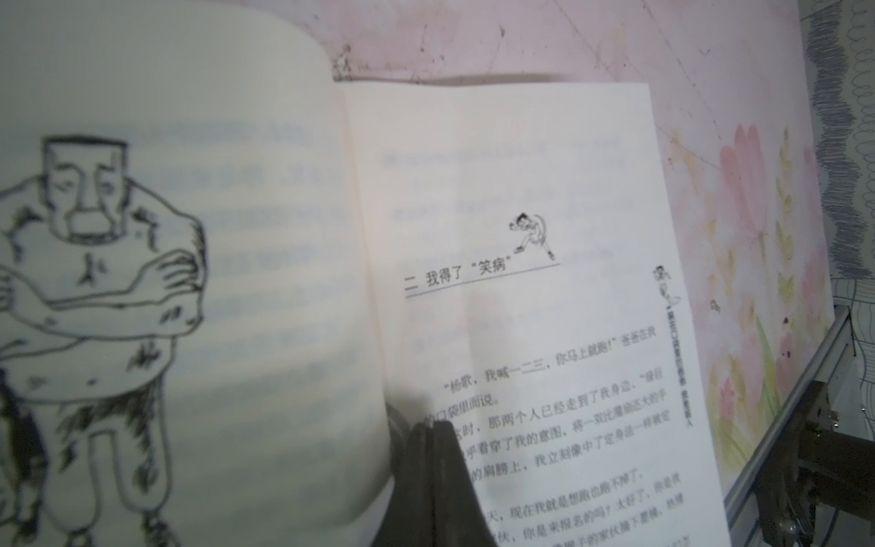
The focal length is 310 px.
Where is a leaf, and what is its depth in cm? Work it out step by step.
Position in the image: (770, 380)
Endpoints: (762, 326), (774, 418)
Size in pixels = sqrt((774 - 762)^2 + (418 - 326)^2) = 93 px
Real size ≈ 8.1 cm
Distance from the camera = focal length * real size / size in pixels = 310 * 8.1 / 93 = 27.0 cm
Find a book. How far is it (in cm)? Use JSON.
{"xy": [302, 263], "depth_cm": 7.3}
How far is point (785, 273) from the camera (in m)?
0.30
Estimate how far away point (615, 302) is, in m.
0.13
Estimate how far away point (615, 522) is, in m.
0.12
